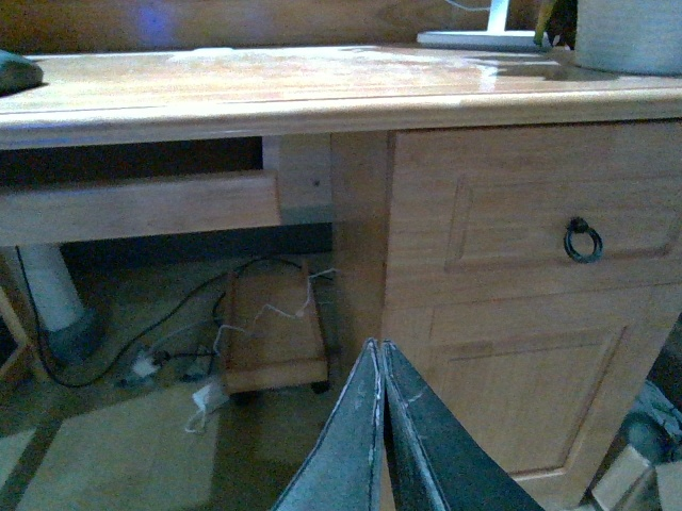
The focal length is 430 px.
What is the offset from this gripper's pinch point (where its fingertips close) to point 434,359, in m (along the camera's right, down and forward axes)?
(0.105, 0.098, 0.416)

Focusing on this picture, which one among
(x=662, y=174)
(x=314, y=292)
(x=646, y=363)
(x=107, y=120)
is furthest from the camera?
(x=314, y=292)

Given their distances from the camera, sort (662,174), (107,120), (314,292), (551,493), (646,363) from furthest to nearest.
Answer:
(314,292) > (551,493) > (646,363) > (662,174) > (107,120)

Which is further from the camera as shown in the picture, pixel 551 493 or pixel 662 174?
pixel 551 493

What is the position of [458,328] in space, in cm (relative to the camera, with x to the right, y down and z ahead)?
(13.6, 7.9, 49.2)

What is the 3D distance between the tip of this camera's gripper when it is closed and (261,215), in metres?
0.285

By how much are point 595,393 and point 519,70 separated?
46.8 centimetres

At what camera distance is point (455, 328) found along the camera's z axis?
1.611 ft

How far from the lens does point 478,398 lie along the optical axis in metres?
0.575

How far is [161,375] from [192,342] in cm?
11.4

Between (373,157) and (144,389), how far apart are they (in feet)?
2.820

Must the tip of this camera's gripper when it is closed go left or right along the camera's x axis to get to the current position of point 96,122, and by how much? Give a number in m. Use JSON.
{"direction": "left", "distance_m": 0.190}

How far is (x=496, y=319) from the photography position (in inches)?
19.40

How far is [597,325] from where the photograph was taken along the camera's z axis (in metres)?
0.527

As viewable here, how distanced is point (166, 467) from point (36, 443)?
0.294 metres

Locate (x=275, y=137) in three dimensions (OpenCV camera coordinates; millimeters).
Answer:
(-54, -101, 349)

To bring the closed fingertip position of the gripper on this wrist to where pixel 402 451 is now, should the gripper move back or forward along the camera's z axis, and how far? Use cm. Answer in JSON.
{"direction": "back", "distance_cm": 2.3}

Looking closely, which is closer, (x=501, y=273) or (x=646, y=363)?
(x=501, y=273)

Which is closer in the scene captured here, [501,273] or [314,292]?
[501,273]

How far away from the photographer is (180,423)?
0.928 m

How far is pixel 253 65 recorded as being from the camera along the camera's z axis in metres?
0.517

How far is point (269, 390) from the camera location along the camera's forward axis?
0.999 metres

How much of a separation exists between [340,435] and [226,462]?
91.3 cm

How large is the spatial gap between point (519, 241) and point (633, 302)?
20.4cm

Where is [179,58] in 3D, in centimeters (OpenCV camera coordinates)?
(-23.8, -29.8, 61.9)

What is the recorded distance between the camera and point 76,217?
33.5 centimetres

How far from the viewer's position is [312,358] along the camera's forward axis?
95.3cm
